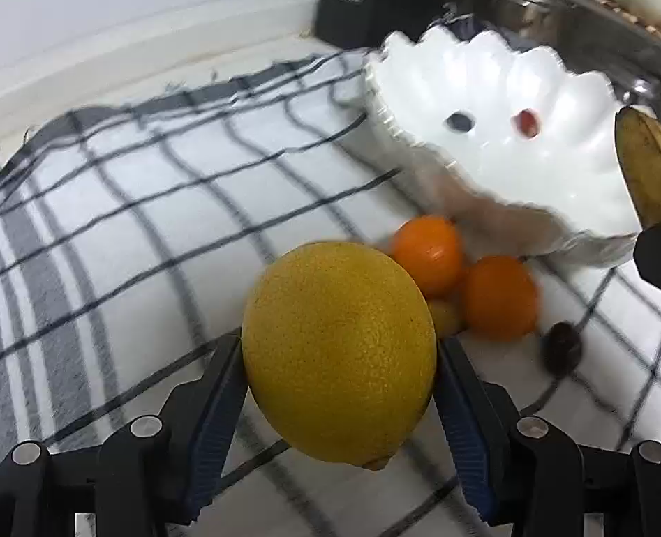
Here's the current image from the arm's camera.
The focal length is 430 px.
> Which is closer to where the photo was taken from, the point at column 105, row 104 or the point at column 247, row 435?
The point at column 247, row 435
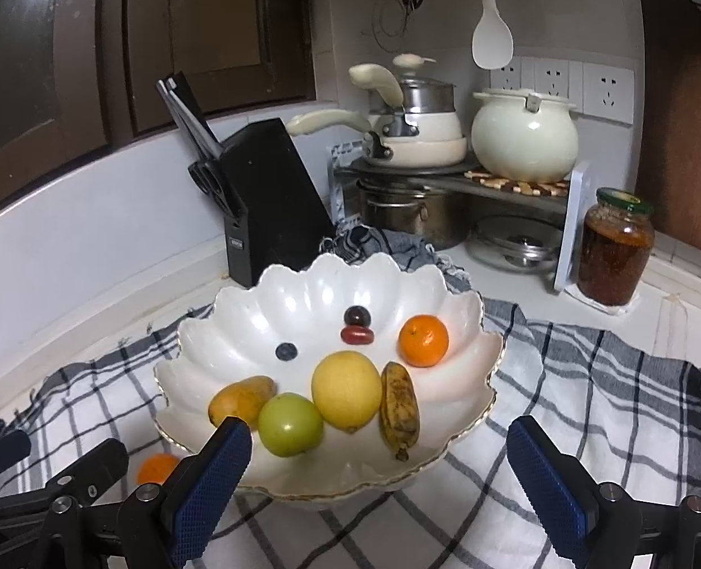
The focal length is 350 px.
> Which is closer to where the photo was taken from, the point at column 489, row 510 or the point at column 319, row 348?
The point at column 489, row 510
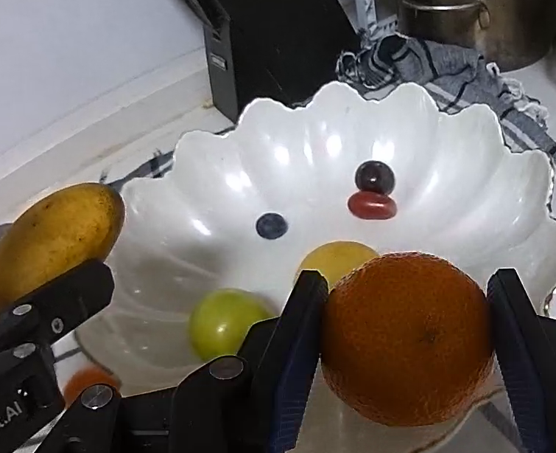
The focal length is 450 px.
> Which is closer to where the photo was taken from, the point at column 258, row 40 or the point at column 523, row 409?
The point at column 523, row 409
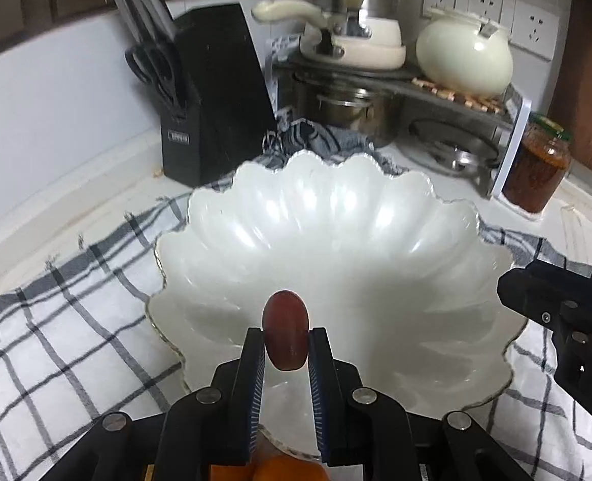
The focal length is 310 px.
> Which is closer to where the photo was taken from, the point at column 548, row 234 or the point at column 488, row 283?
The point at column 488, row 283
